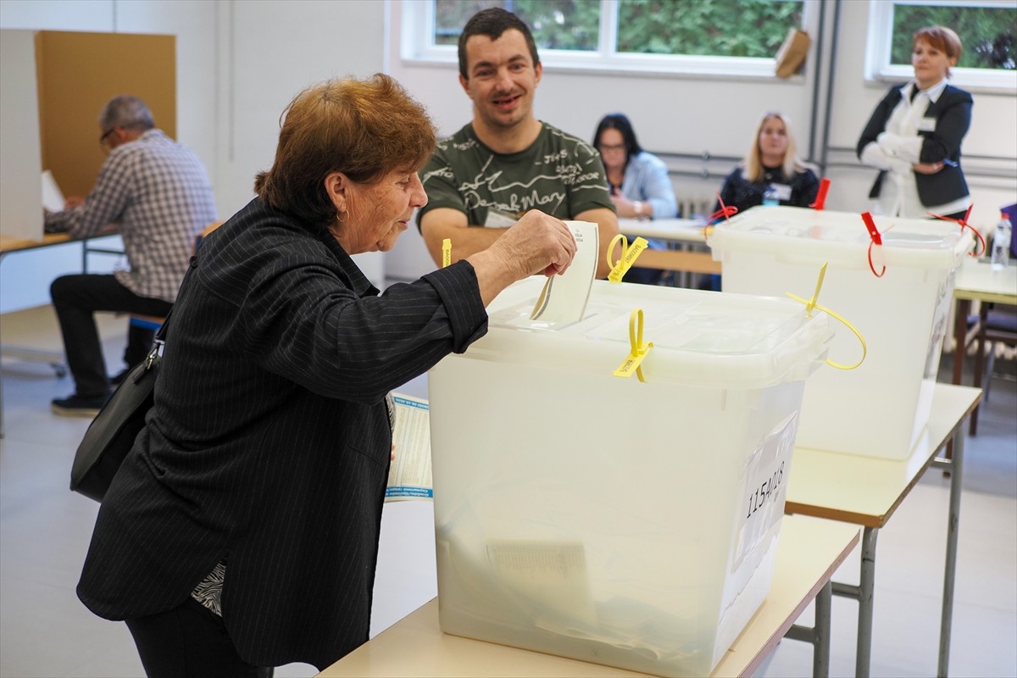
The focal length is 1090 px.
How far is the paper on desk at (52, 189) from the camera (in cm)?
475.0
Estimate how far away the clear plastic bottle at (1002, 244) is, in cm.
431.6
